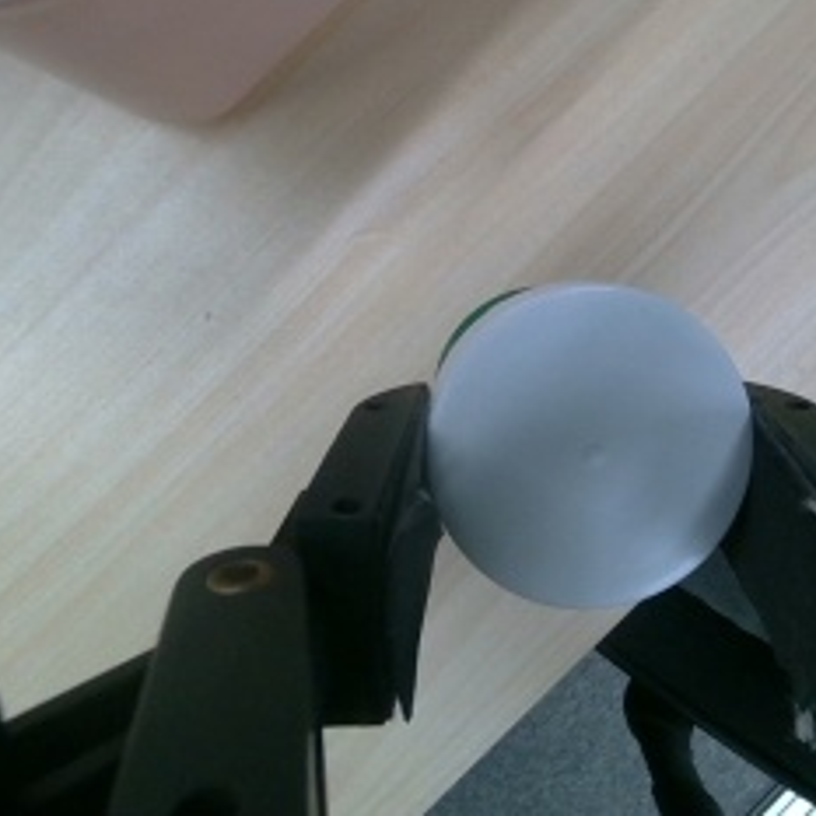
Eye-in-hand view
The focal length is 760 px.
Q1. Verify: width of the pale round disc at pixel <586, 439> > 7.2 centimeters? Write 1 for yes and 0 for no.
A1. 0

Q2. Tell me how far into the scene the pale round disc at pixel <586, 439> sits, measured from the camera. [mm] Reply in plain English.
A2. Relative to the camera, the pale round disc at pixel <586, 439> sits at a depth of 91 millimeters.

